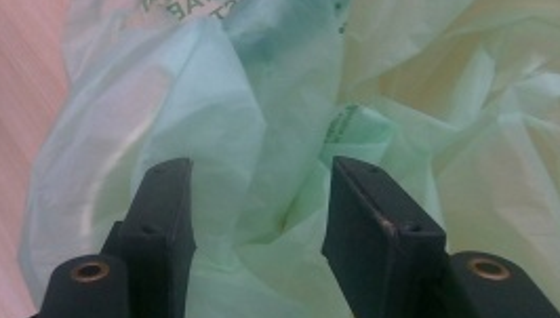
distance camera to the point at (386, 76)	14.9 cm
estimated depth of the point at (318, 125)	12.5 cm
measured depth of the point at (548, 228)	13.1 cm
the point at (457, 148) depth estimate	14.3 cm
